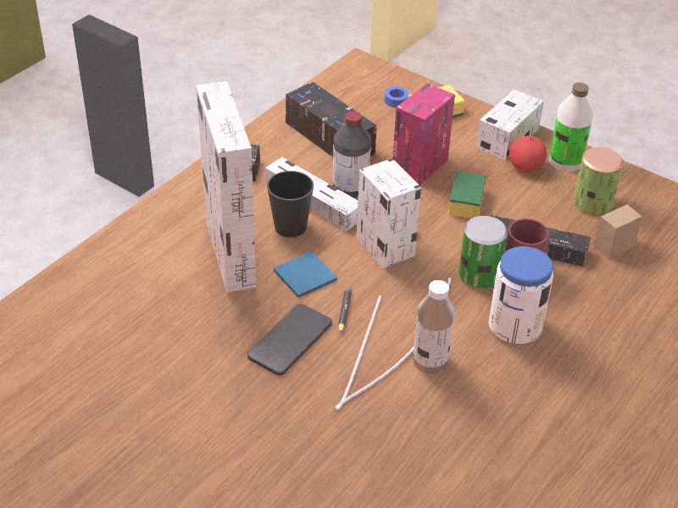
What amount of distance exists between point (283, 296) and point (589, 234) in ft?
1.91

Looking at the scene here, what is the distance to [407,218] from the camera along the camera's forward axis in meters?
1.94

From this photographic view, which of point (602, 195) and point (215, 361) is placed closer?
point (215, 361)

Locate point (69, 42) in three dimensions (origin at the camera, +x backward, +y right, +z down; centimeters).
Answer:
(-425.5, -101.7, -79.9)

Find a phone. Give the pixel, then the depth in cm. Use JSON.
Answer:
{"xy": [289, 339], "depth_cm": 184.7}

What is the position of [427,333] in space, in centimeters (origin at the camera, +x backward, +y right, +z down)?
(-175.0, 13.8, 12.3)

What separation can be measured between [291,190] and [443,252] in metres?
0.30

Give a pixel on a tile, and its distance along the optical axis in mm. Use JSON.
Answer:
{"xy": [305, 274], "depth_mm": 1963}

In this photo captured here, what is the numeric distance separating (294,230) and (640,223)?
2.028ft

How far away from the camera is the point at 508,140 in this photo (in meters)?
2.20

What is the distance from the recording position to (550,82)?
4.13 metres

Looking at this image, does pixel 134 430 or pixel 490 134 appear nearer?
pixel 134 430

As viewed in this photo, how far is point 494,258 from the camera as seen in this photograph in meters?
1.91

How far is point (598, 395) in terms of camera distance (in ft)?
5.85

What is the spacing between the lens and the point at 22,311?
1.89 meters

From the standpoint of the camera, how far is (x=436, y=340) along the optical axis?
69.18 inches

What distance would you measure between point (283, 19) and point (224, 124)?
2.72 meters

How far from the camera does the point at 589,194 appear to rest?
2.08 metres

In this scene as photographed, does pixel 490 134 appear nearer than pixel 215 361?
No
